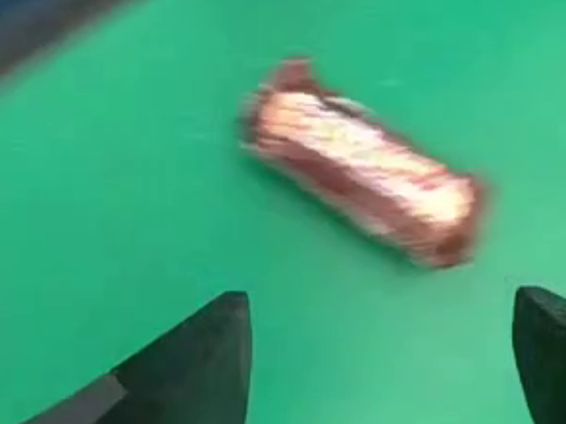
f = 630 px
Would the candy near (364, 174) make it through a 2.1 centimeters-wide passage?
no
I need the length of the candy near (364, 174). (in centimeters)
approximately 9.7 centimeters
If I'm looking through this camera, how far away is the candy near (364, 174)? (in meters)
approximately 0.222 meters
